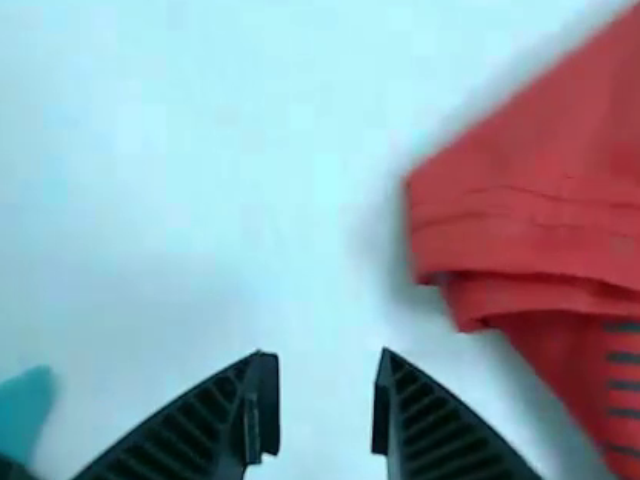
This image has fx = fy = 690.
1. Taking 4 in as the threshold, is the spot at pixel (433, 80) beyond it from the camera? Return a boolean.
True
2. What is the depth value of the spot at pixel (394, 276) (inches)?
7.3 in from the camera.
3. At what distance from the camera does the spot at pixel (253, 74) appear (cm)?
The depth is 19.1 cm.
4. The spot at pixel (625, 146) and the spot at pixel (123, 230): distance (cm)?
Straight line: 13.4 cm.
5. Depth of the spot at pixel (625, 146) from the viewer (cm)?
I'd say 16.2 cm.
